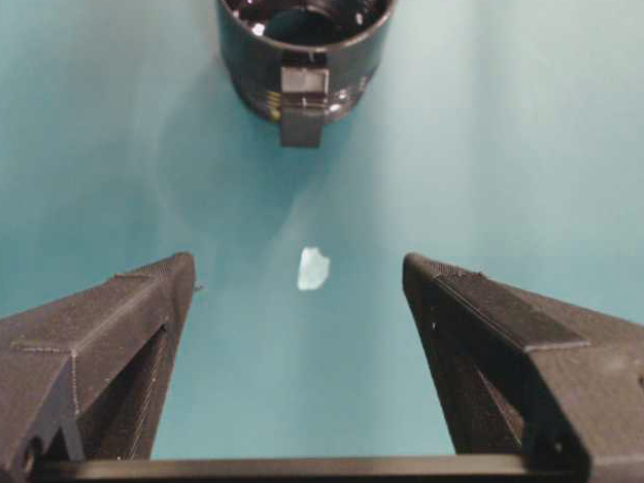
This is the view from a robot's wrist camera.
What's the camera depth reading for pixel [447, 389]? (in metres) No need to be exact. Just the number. 0.14
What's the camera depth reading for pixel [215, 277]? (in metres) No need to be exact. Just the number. 0.27
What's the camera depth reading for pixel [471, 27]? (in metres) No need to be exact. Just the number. 0.31
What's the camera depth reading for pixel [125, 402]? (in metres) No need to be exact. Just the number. 0.13
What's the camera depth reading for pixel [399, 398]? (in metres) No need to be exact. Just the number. 0.26
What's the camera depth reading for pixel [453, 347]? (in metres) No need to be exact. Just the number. 0.14
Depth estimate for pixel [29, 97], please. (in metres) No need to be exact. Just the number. 0.29
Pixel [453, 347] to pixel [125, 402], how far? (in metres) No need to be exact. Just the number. 0.07
